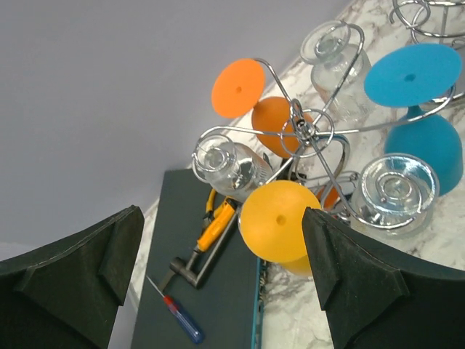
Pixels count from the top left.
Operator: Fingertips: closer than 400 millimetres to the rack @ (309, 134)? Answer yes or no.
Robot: Yes
